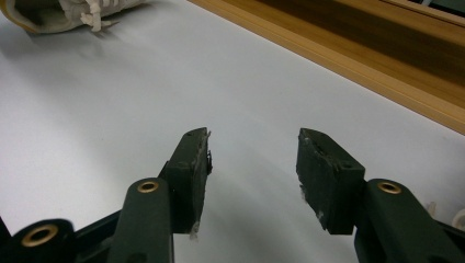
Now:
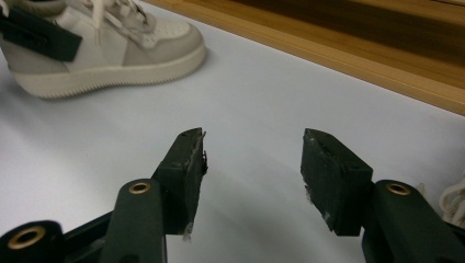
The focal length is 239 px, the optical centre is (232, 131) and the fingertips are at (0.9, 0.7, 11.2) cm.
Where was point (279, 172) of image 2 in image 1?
[276, 174]
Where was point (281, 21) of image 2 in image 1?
[301, 25]
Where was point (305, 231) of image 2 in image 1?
[301, 233]
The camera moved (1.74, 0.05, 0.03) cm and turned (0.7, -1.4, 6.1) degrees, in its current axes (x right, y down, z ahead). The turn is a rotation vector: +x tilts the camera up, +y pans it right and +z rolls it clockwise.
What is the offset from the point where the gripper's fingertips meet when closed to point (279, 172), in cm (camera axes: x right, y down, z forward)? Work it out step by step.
In image 1: (276, 174)
Lens distortion: small
Without the rotation = (276, 174) rotated by (-0.7, 1.4, -6.1) degrees = (287, 172)
Parallax in x = 287 − 279 = 8 px, too small to triangulate
Depth by eye ≈ 16.1 cm
Right of the camera = (x − centre x) × depth ÷ focal length = (279 − 232) × 16.1 ÷ 239 = 3.2 cm
Down from the camera = (y − centre y) × depth ÷ focal length = (172 − 131) × 16.1 ÷ 239 = 2.8 cm
From the fingertips = (right, down, depth) − fingertips = (3.2, 2.8, 16.1) − (0.9, 0.7, 11.2) = (2.3, 2.1, 4.9) cm
Between the fingers? no
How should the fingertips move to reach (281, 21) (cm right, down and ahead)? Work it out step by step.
In image 1: (301, 25)
Lens distortion: small
Without the rotation = (301, 25) rotated by (-0.7, 1.4, -6.1) degrees = (295, 21)
Parallax in x = 295 − 281 = 14 px
Pixels from centre = 295 − 232 = 63 px
Depth = (focal length × move right − pixels from centre × move ahead) ÷ parallax = (239 × 1.74 − 63 × 0.03) ÷ 14 = (415.86 − 1.89) ÷ 14 = 413.97 ÷ 14 = 29.6 cm
Right of the camera = (x − centre x) × depth ÷ focal length = (281 − 232) × 29.6 ÷ 239 = 6.1 cm
Down from the camera = (y − centre y) × depth ÷ focal length = (21 − 131) × 29.6 ÷ 239 = -13.6 cm
From the fingertips = (right, down, depth) − fingertips = (6.1, -13.6, 29.6) − (0.9, 0.7, 11.2) = (5.2, -14.3, 18.4) cm
Between the fingers? no
